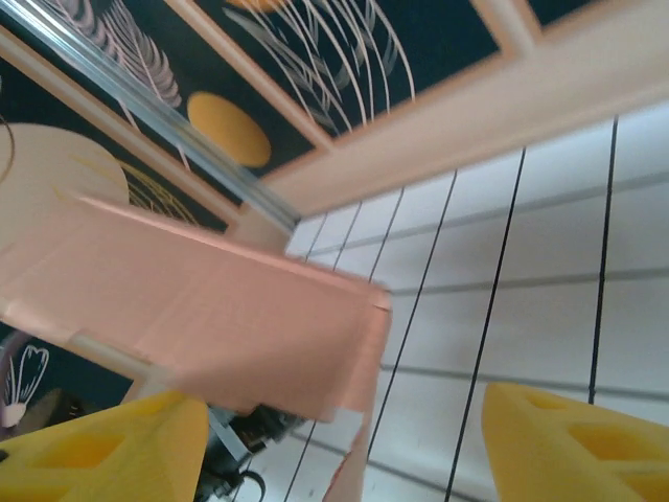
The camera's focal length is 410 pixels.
Q: Compare the depth of the spot at pixel (x=366, y=153) and the spot at pixel (x=453, y=312). Which is farther?
A: spot at pixel (x=366, y=153)
Q: Where along the depth axis is the spot at pixel (x=646, y=179), counting from the camera (inches)? Number only.
A: 14.7
Q: Would you say the spot at pixel (x=406, y=73) is behind the spot at pixel (x=247, y=140), depth-wise, from the camera's view? Return a boolean.
A: false
Q: From the camera, how far is the spot at pixel (x=144, y=54) (inches)? Number only.
A: 27.3
Q: So how far away from us is the spot at pixel (x=661, y=256) in this picture (inches)? Number only.
A: 12.9
